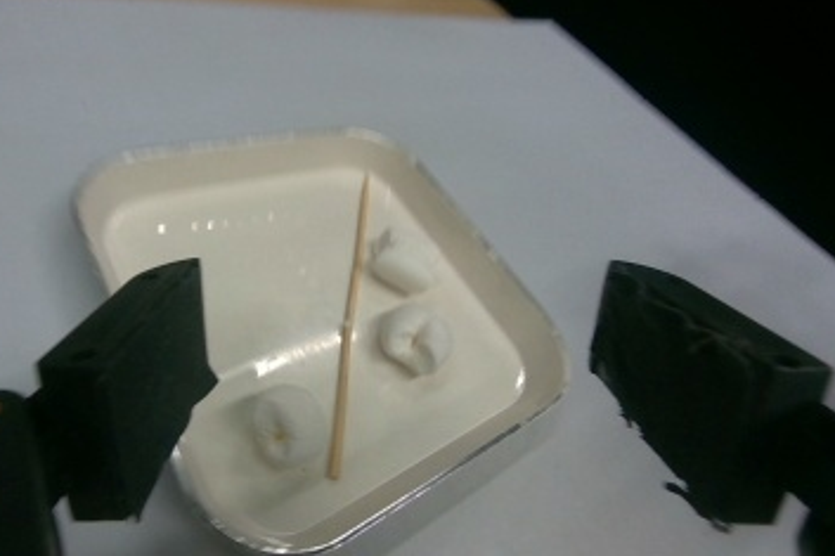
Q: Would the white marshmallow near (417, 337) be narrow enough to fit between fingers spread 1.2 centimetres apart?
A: No.
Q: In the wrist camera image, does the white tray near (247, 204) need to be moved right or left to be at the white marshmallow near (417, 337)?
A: right
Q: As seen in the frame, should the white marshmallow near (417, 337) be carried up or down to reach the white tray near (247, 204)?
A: up
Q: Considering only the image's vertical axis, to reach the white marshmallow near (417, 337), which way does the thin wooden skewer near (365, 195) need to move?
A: down
